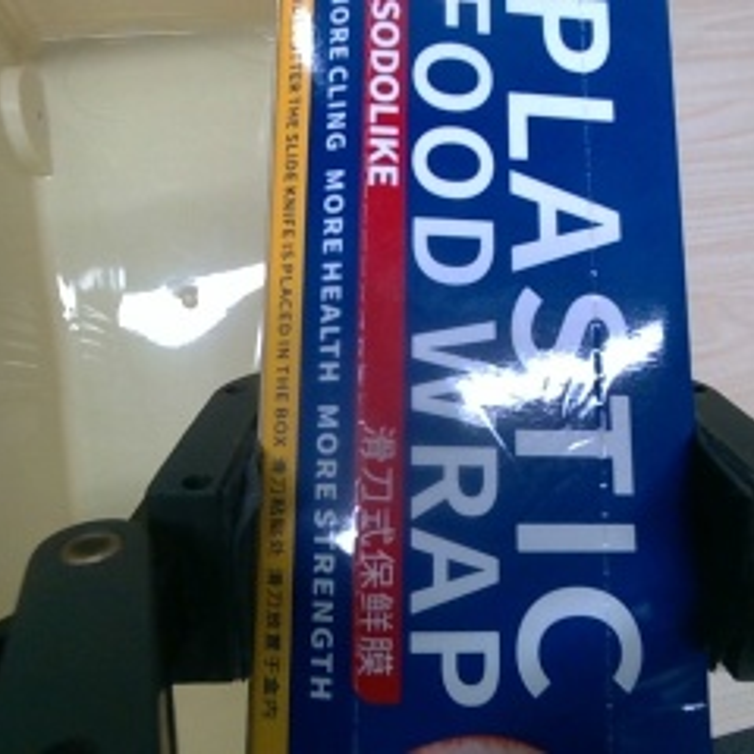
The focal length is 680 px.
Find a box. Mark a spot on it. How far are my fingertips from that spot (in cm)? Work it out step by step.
Where the fingertips would meet: at (448, 422), depth ~ 11.4 cm
Box: at (475, 607), depth ~ 8.0 cm
Ahead = object depth - fingertip depth = 8.0 - 11.4 = -3.4 cm
Right of the fingertips ~ 0.0 cm
Down from the fingertips ~ 2.0 cm
Total distance = sqrt(ahead**2 + right**2 + down**2) = sqrt((-3.4)**2 + 0.0**2 + 2.0**2) = 3.9 cm
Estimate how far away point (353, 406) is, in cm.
8.4
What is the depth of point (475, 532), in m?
0.082
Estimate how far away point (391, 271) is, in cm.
8.7
